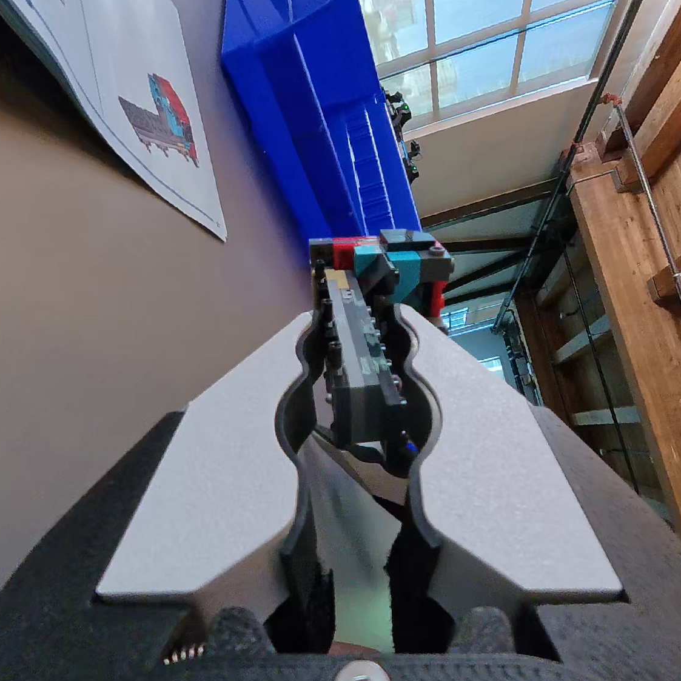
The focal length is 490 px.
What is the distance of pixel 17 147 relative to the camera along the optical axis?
0.423 ft

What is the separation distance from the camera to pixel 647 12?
3.573 meters

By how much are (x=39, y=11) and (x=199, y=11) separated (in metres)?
0.226

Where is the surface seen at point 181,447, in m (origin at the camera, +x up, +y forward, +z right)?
(-0.019, 0.086, -0.028)

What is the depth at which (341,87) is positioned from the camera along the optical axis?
0.601 meters

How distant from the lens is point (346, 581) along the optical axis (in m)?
0.300

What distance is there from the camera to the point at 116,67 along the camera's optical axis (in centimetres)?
18.5

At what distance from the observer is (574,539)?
6.7 cm

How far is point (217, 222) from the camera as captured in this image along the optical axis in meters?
0.247

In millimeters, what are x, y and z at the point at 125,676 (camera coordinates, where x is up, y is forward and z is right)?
(-38, 54, -24)

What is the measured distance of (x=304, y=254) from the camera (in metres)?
0.433

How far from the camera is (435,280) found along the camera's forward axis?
0.155 meters

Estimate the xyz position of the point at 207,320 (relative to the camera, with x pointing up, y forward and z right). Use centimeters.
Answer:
(0.8, 20.7, -5.5)
